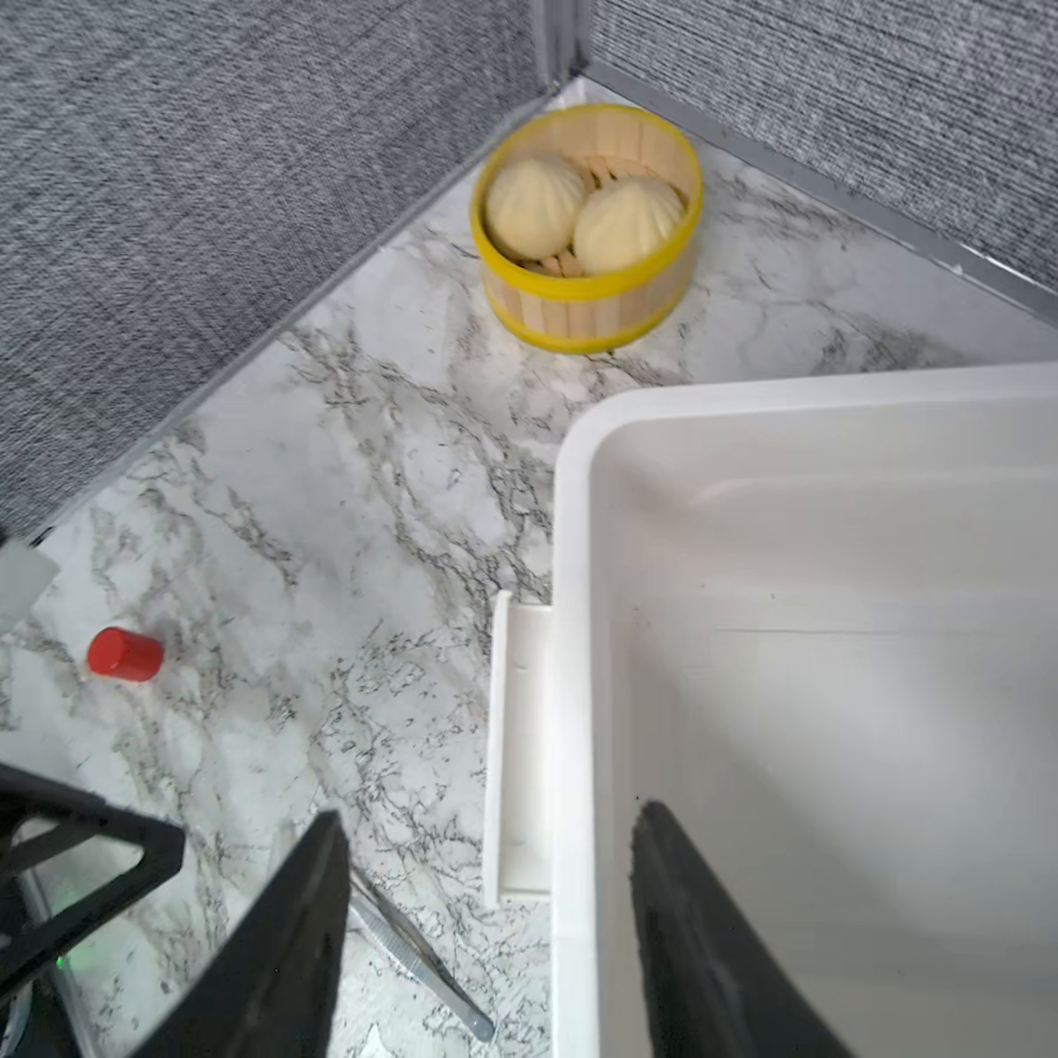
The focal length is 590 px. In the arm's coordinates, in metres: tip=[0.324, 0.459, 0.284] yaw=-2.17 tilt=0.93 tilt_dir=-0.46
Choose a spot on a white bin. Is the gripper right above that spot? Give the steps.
White bin: pixel (574, 513)
Going straight down, the gripper lands at: (558, 821)
Gap right in the picture: about 0.020 m
Gap up in the picture: about 0.095 m
Picture right, in the arm's axes = (cos(yaw), sin(yaw)) = (cos(-2.17), sin(-2.17)) = (-0.564, -0.826)
Picture up, in the arm's axes = (-sin(yaw), cos(yaw)) = (0.826, -0.564)
Move = gap right * picture right + gap up * picture up = 0.020 * (-0.564, -0.826) + 0.095 * (0.826, -0.564) = (0.067, -0.070) m
Goal = tip + move = (0.324, 0.459) + (0.067, -0.070) = (0.391, 0.389) m
Length of the move = sqrt(0.067^2 + (-0.070)^2) = 0.097 m
Lined up (within 0.02 m)? 0.097 >= 0.02, so no
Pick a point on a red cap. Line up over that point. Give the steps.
Red cap: pixel (125, 655)
Going straight down, the gripper lands at: (558, 821)
Gap right in the picture: about -0.273 m
Gap up in the picture: about 0.091 m
Picture right, in the arm's axes = (cos(yaw), sin(yaw)) = (cos(-2.17), sin(-2.17)) = (-0.564, -0.826)
Picture up, in the arm's axes = (-sin(yaw), cos(yaw)) = (0.826, -0.564)
Move = gap right * picture right + gap up * picture up = -0.273 * (-0.564, -0.826) + 0.091 * (0.826, -0.564) = (0.229, 0.174) m
Goal = tip + move = (0.324, 0.459) + (0.229, 0.174) = (0.553, 0.633) m
Length of the move = sqrt(0.229^2 + 0.174^2) = 0.288 m
Already lined up (within 0.02 m)? 0.288 >= 0.02, so no
